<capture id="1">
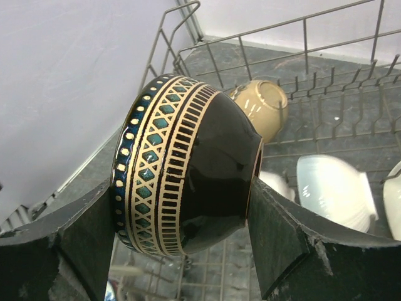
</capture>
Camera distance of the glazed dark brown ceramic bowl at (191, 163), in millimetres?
115 millimetres
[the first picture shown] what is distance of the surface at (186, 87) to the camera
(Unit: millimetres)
130 millimetres
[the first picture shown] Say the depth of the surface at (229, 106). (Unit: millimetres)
137 millimetres
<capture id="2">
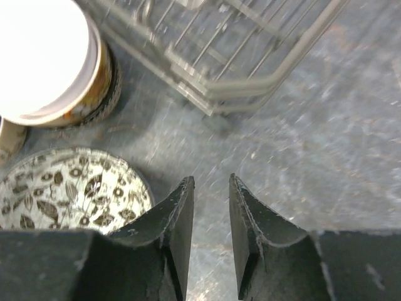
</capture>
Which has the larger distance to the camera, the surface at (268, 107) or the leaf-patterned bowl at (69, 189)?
The surface at (268, 107)
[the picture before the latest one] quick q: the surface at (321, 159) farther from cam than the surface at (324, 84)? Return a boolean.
False
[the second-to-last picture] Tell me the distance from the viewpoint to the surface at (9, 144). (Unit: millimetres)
614 millimetres
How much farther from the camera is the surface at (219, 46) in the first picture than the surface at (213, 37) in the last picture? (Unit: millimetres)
460 millimetres
